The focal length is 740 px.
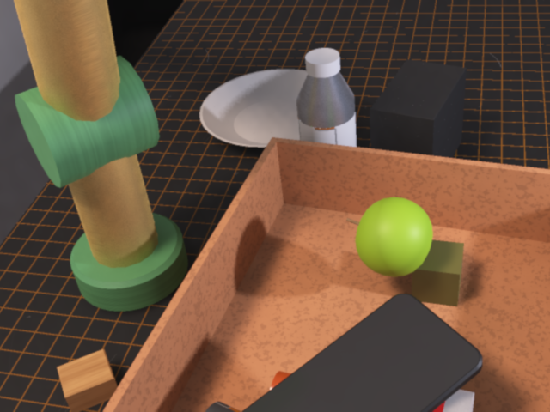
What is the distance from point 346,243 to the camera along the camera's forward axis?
66.5cm

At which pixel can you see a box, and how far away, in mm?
[420,110], 668 mm

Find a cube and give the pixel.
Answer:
(439,274)

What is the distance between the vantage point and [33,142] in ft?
1.857

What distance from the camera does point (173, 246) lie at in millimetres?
636

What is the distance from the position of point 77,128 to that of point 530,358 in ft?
1.209

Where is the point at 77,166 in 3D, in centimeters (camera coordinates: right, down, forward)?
(-14.4, -2.8, 53.7)

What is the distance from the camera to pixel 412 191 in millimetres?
656

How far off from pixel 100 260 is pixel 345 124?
9.70 inches

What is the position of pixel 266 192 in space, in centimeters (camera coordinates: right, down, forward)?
(-0.7, -1.2, 66.9)

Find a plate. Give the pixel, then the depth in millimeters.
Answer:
(254, 107), 860 millimeters

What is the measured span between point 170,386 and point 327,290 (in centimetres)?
16.0

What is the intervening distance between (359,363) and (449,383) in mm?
57

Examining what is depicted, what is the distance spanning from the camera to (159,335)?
50.5cm

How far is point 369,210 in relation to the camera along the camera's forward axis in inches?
22.22

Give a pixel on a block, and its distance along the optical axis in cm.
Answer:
[88, 381], 54.7 cm

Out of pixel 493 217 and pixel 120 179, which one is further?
pixel 493 217

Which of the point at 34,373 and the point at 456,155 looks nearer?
the point at 34,373

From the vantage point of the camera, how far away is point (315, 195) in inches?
27.47

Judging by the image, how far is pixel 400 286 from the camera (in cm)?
61.8

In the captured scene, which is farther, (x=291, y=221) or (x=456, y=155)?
(x=456, y=155)
